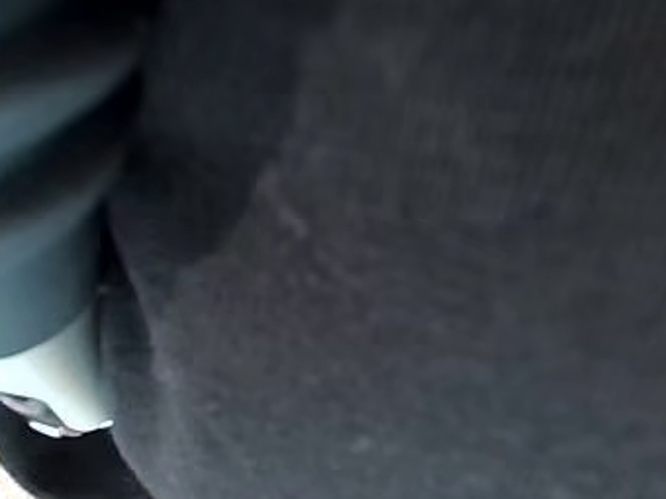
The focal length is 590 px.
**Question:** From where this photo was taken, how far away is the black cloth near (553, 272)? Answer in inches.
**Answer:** 3.0 inches

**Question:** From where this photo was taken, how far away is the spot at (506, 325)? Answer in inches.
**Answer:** 3.1 inches

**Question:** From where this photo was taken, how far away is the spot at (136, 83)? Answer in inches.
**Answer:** 2.9 inches

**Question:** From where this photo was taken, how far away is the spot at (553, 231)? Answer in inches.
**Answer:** 3.0 inches

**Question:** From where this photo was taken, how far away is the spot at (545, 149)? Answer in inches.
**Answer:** 3.0 inches

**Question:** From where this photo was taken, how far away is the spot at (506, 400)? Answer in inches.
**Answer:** 3.2 inches

